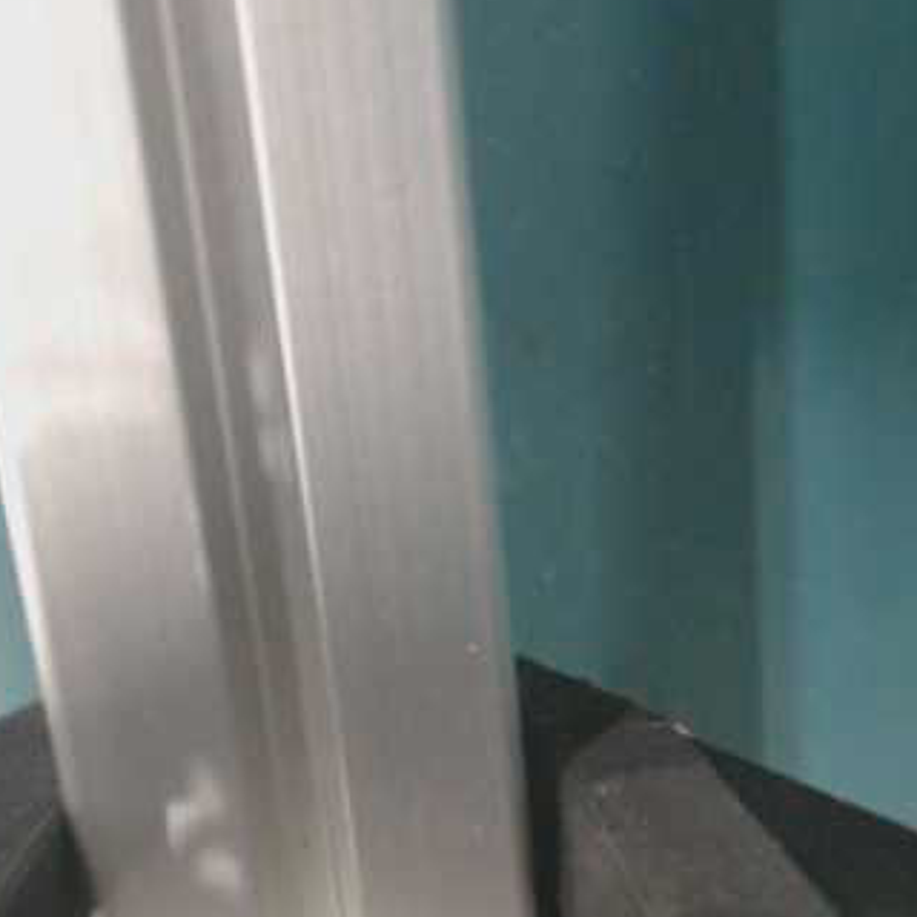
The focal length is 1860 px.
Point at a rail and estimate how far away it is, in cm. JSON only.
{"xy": [245, 600], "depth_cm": 11.7}
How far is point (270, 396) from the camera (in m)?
0.112
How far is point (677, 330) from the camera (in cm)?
18.8
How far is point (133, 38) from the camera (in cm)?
10.3
